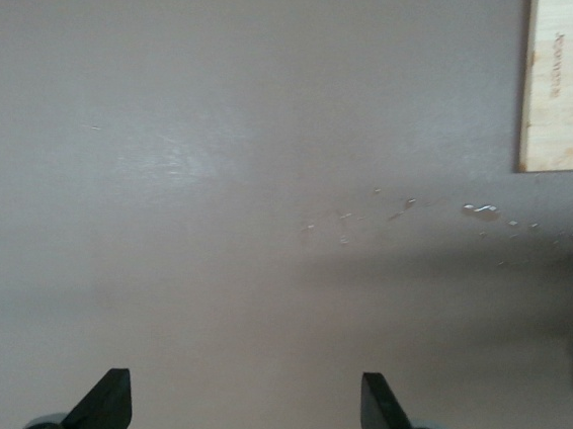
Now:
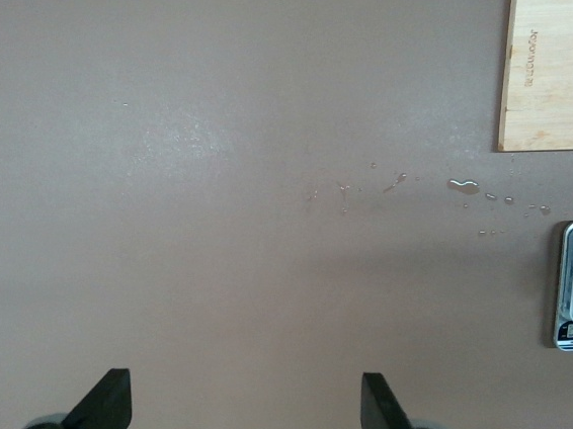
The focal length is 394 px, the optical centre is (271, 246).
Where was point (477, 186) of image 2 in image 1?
[496, 212]
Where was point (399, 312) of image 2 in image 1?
[409, 354]
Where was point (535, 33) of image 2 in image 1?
[561, 37]
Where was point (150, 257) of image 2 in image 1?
[127, 297]
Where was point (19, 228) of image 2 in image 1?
out of view
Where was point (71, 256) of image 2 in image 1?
[39, 297]
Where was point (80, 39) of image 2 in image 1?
[42, 56]
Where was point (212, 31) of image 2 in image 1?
[189, 44]
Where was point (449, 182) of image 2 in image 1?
[464, 208]
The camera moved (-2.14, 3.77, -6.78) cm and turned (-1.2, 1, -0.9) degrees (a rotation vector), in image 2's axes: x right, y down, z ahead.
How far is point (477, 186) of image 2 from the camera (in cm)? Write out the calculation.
In image 1: (496, 212)
Lens distortion: small
With the camera's turn undone = (496, 212) rotated by (1.2, -1, 0.9) degrees = (488, 208)
Disparity in y = 208 - 186 = 22 px
Pixels from centre = 208 - 246 = -38 px
Depth = (focal length · move down - pixels from centre · move ahead) / disparity = (394 · 3.77 - (-38) · (-6.78)) / 22 = (1485.38 - 257.64) / 22 = 1227.74 / 22 = 55.8 cm
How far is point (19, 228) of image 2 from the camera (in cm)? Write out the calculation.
In image 1: out of view, so can't triangulate
Depth by eye ≈ 58.0 cm
